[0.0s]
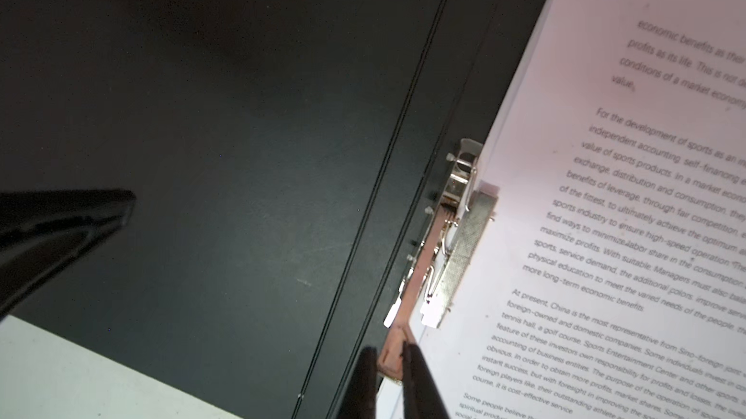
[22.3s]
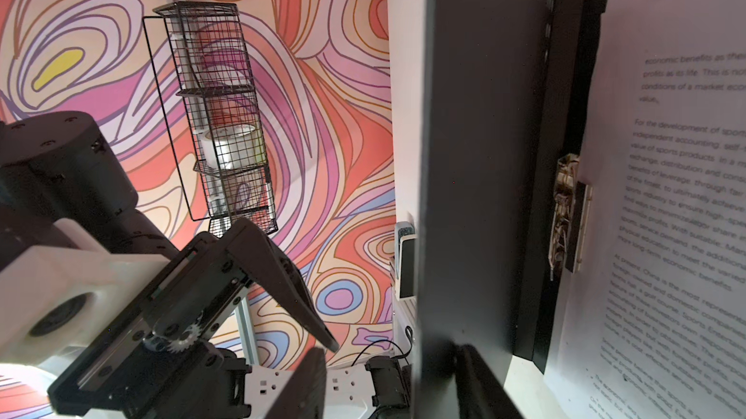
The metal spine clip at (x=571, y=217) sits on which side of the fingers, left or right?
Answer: Right
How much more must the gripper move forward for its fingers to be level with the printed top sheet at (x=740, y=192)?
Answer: Roughly 7.0 cm
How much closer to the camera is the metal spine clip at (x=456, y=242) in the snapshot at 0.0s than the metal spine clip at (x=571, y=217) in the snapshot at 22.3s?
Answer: 9.5 cm
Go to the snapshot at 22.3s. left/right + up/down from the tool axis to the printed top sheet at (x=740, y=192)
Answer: Right 17.0 cm; up 1.4 cm
